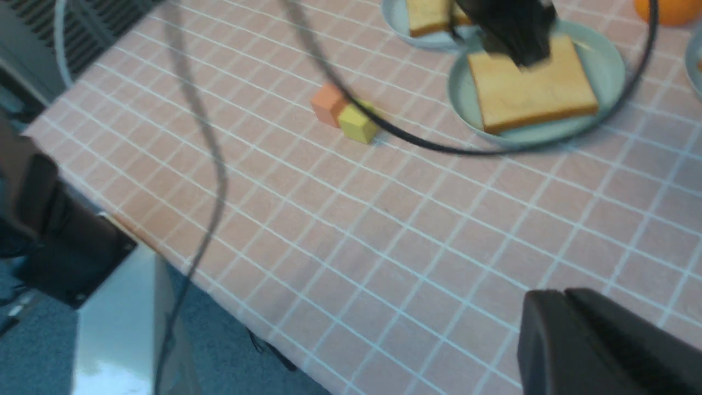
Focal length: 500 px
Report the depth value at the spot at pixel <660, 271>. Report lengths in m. 0.432m from the camera.
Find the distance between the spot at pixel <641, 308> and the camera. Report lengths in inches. Maybe 16.6in.
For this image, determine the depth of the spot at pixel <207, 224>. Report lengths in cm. Close to 59.4cm.
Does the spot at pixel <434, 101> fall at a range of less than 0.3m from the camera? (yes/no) No
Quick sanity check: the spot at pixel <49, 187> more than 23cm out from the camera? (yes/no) Yes
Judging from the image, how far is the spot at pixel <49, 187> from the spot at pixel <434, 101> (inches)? Looks like 17.0in.
